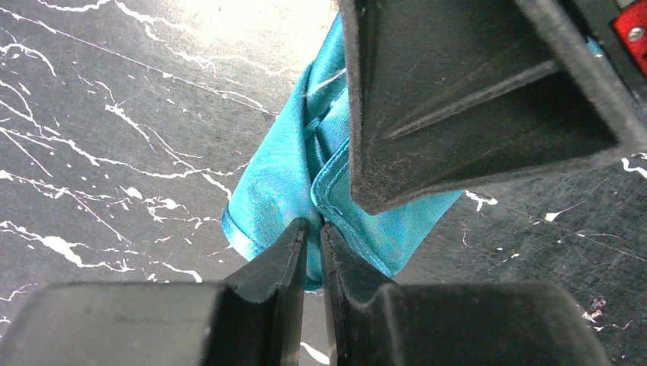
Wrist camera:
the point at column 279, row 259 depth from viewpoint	9.7 centimeters
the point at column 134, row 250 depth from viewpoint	19.7 centimeters
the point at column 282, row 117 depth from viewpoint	14.8 centimeters
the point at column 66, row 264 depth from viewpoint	20.7 centimeters
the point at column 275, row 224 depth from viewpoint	14.9 centimeters
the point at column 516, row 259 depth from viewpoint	16.7 centimeters
